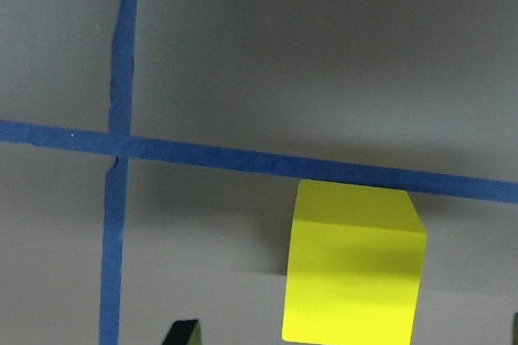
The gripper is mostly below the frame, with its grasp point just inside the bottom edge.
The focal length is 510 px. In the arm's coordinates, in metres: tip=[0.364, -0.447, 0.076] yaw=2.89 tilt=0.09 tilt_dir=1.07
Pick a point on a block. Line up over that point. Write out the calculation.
Block: at (358, 236)
Where the gripper would land: (349, 285)
Error right in the picture ≈ 0.004 m
Error up in the picture ≈ 0.018 m
Picture right, in the arm's axes = (cos(yaw), sin(yaw)) = (cos(2.89), sin(2.89)) = (-0.969, 0.249)
Picture up, in the arm's axes = (-sin(yaw), cos(yaw)) = (-0.249, -0.969)
Move = error right · picture right + error up · picture up = 0.004 · (-0.969, 0.249) + 0.018 · (-0.249, -0.969) = (-0.008, -0.016) m
New position = tip + move = (0.364, -0.447) + (-0.008, -0.016) = (0.356, -0.463) m
Length of the move = √((-0.008)² + (-0.016)²) = 0.018 m
Lined up before the move (within 0.02 m)? 0.018 < 0.02, so yes
